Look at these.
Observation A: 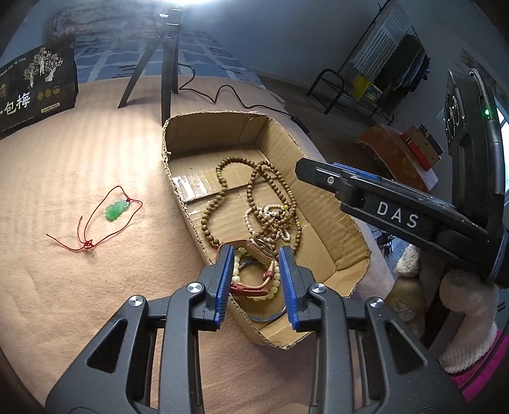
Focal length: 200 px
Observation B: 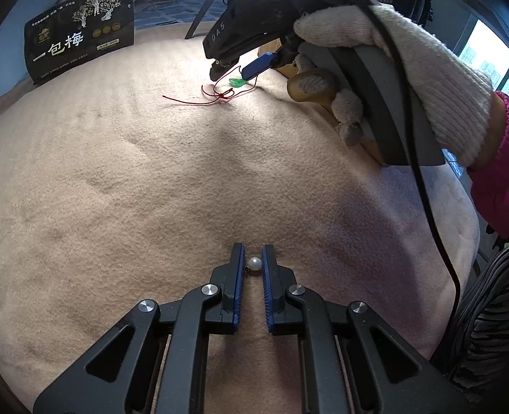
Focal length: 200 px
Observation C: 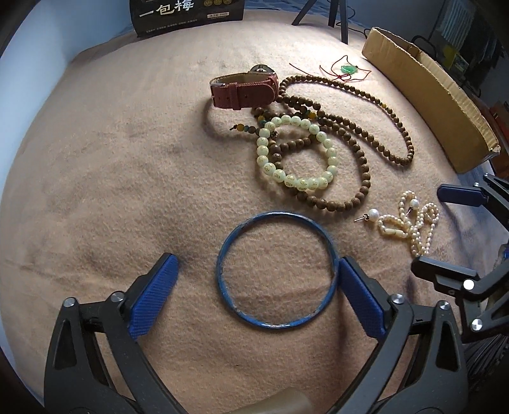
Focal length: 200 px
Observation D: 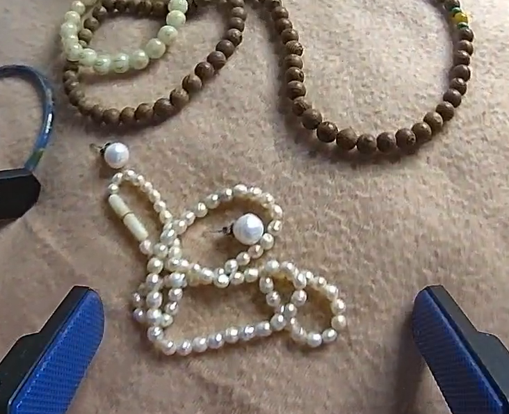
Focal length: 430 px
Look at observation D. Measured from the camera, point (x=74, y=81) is 5.9 inches away.
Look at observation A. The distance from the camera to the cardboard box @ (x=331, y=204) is 9.6 inches.
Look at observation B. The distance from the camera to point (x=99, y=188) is 4.6 inches.
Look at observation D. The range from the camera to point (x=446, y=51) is 5.7 inches.
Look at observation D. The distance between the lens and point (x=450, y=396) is 3.4 inches.
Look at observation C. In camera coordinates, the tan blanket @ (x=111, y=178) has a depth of 4.8 inches.
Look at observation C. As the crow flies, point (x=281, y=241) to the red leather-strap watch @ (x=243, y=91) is 4.0 inches.
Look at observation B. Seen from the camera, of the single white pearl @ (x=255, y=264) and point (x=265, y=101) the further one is point (x=265, y=101).
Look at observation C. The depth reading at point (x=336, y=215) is 4.6 inches.
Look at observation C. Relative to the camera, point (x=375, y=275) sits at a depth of 4.0 inches.
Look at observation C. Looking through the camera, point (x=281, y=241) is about 4.3 inches away.
